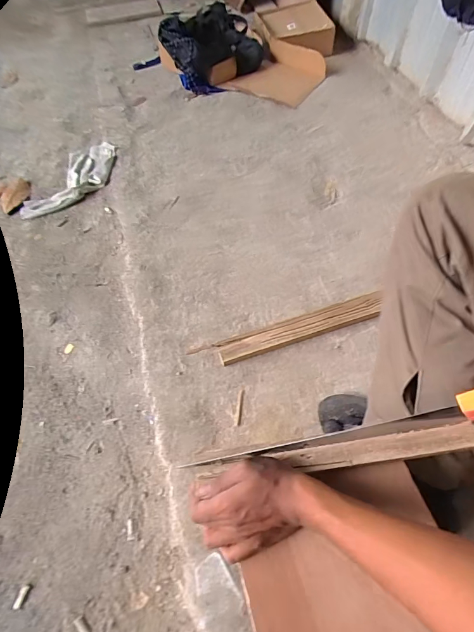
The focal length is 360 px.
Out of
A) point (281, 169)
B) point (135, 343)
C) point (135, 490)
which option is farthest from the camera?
point (281, 169)

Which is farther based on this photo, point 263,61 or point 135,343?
point 263,61

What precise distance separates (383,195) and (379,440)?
2.637ft

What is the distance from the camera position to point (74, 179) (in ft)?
3.475

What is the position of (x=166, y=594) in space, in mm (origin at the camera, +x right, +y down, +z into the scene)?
(-110, 439, 564)

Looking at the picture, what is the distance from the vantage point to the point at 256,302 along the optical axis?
82.7 centimetres

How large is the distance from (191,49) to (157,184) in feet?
1.663

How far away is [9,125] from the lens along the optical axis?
1.187 metres

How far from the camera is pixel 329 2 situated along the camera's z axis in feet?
5.490

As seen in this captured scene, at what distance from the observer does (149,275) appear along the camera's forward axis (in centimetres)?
87.4

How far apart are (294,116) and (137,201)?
631 mm

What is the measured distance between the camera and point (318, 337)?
76.9cm

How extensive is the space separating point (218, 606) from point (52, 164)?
1.195m

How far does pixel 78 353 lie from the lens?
793 mm

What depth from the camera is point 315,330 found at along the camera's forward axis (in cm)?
75.9

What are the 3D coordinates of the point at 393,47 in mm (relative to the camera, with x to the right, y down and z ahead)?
(610, -1046, 1395)

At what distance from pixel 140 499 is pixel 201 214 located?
2.266 ft

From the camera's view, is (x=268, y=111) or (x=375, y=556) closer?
(x=375, y=556)

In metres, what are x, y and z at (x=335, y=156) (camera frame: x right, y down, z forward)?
(0.308, -0.500, 1.120)

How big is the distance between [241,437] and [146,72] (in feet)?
4.405

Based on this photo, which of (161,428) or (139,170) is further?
(139,170)

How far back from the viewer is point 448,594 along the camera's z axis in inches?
9.32

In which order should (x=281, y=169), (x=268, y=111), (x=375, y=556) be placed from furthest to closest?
1. (x=268, y=111)
2. (x=281, y=169)
3. (x=375, y=556)
